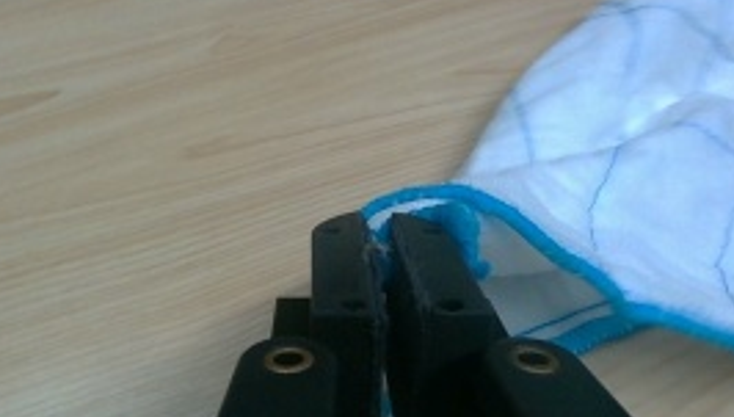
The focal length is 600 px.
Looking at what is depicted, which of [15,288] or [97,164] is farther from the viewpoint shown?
[97,164]

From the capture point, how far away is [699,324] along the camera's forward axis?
176mm

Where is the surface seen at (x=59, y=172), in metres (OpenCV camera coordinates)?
(-0.107, -0.013, 0.201)

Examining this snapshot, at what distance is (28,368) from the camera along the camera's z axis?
15.3cm

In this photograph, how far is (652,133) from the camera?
230mm

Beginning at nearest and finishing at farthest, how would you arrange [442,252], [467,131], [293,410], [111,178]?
1. [293,410]
2. [442,252]
3. [111,178]
4. [467,131]

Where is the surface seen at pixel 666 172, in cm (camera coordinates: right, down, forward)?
(10.5, -1.2, 22.1)

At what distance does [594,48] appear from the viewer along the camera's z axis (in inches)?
9.42

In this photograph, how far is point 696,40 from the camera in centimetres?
24.6

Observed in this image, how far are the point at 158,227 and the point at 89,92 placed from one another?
0.077m

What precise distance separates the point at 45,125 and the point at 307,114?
97 mm

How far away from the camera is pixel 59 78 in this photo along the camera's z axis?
0.233m

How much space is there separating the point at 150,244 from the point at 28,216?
4.3 centimetres

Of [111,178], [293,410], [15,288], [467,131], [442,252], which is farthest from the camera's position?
[467,131]

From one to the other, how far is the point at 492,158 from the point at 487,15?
0.343 feet

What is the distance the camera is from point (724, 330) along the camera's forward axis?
0.578ft

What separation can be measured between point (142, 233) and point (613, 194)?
15.8 cm

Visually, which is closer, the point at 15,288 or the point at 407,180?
the point at 15,288

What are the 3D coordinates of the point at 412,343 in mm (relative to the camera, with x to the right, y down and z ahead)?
(6, 18, 80)

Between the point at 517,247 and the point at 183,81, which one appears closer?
the point at 517,247

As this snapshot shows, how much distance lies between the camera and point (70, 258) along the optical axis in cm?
17.8

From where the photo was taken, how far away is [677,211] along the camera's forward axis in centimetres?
21.1

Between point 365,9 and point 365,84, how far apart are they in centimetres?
5.4
